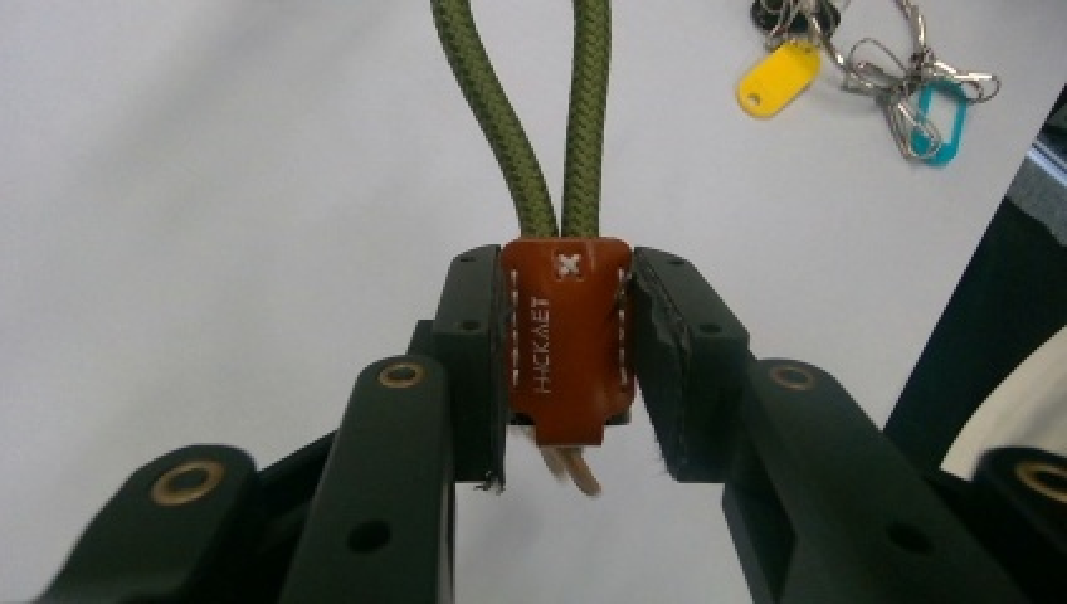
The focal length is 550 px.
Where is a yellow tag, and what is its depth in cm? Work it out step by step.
Location: (783, 74)
Edge pixels: (766, 61), (793, 94)
Span in the image = sqrt((793 - 766)^2 + (94 - 61)^2) = 43 px
Physical span ≈ 2.0 cm
Depth = focal length * physical span / span in the image = 550 * 2.0 / 43 = 25.6 cm
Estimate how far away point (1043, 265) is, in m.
0.365
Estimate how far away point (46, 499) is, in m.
0.174
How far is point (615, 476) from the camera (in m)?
0.207
